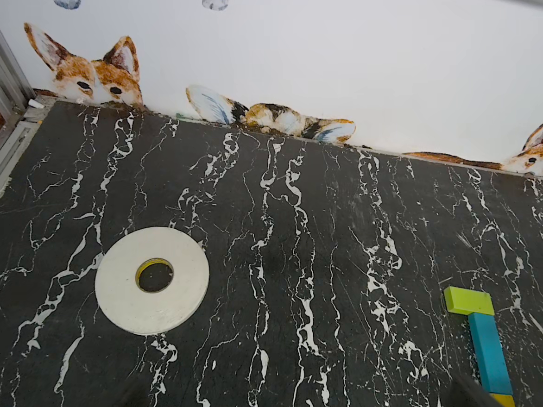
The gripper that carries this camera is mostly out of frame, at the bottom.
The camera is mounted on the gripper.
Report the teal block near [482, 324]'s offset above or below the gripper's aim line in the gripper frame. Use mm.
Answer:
208 millimeters down.
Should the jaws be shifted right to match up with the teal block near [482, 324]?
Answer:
Yes.
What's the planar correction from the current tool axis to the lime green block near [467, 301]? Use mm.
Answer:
225 millimeters to the right and 193 millimeters down.
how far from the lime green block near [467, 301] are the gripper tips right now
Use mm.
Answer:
394 millimeters.
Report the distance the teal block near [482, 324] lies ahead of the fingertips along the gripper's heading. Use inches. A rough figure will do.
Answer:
9 inches.
